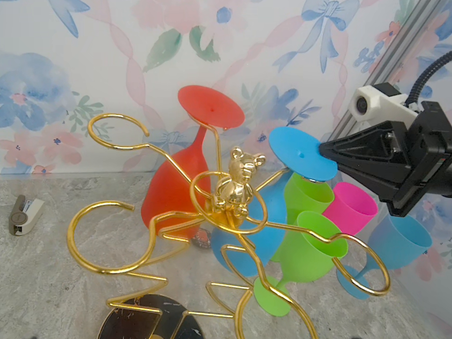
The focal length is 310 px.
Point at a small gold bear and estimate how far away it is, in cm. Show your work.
Position in the image: (233, 194)
Edges: (228, 210), (247, 154)
Span in pixels = √((247 − 228)² + (210 − 154)²) = 59 px
Real span ≈ 4.5 cm
Distance from the camera = focal length × real span / span in pixels = 310 × 4.5 / 59 = 23.6 cm
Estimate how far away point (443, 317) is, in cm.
70.3
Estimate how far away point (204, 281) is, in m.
0.550
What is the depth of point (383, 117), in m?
0.367
